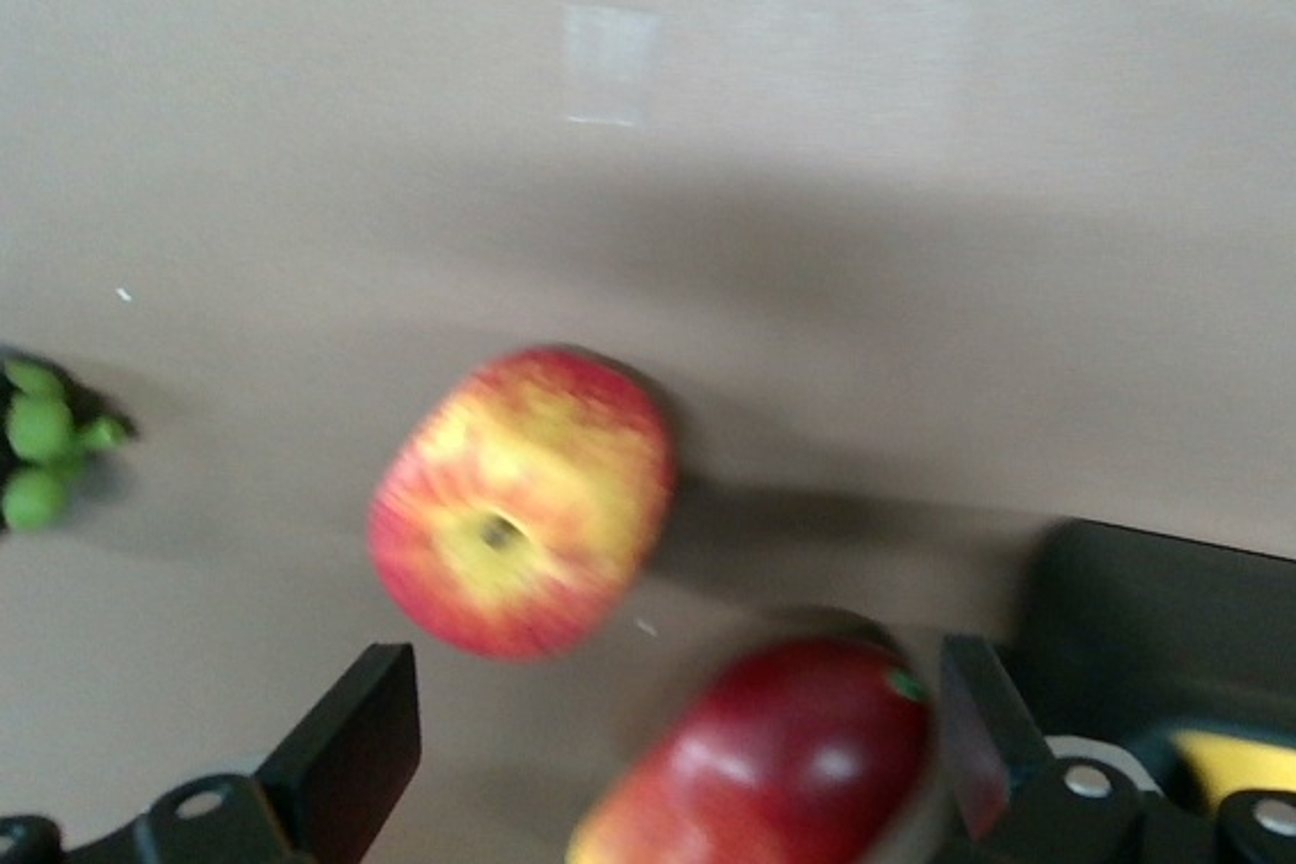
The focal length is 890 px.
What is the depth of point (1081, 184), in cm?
23.6
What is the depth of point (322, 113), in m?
0.244
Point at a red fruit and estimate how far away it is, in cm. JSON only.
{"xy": [781, 762], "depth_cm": 22.7}
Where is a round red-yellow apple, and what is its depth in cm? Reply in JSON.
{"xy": [524, 498], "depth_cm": 19.9}
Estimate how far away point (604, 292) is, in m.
0.252
